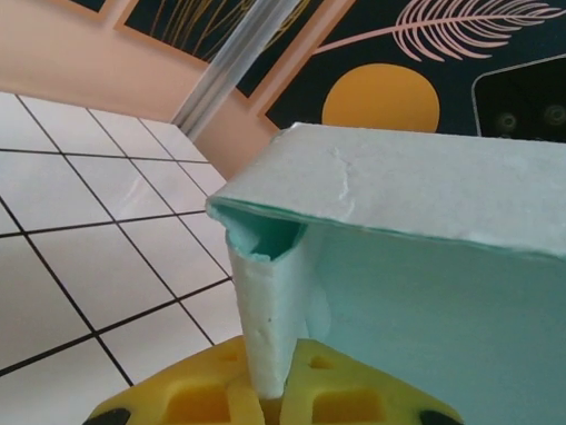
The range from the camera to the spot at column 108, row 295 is 347 mm.
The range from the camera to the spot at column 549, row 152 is 72 mm.
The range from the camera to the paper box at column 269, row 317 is 63 mm.
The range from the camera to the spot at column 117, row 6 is 520 mm.
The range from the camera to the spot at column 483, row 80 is 180 mm.
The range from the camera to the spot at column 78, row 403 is 263 mm.
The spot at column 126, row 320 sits 339 mm from the camera.
